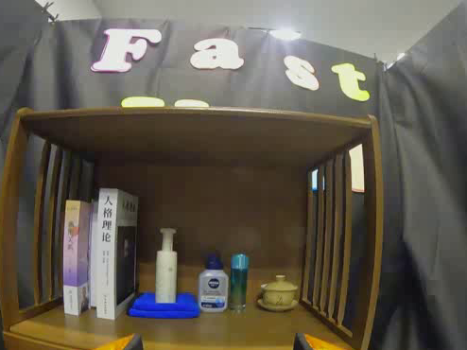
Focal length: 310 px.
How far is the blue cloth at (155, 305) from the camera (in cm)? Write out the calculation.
True size ≈ 12.8 cm
Edge pixels: (131, 305), (198, 305)
Apparent size = 198 - 131 = 67 px
Distance from the camera = focal length × true size / apparent size = 310 × 12.8 / 67 = 59.2 cm
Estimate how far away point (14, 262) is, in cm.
40.4
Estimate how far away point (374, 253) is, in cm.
38.3
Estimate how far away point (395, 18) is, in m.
1.527
